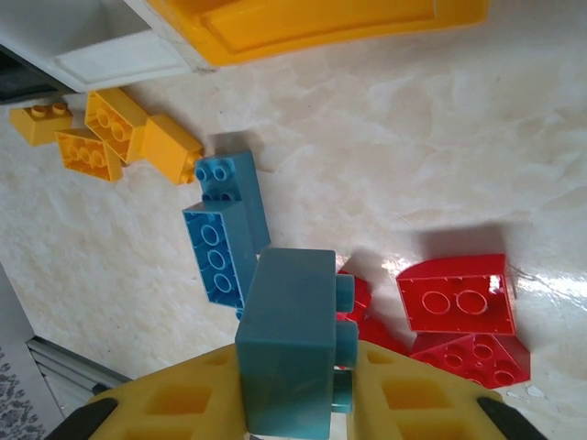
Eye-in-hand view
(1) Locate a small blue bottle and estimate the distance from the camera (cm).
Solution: I'd need a view that shows the small blue bottle, and this one doesn't.
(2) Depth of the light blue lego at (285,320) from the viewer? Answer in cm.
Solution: 7.2 centimeters.
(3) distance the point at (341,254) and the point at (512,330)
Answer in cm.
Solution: They're about 9.5 centimeters apart.
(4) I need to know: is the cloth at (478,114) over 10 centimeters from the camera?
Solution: This photo doesn't show any cloth.
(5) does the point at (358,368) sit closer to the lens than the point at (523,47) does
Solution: Yes.
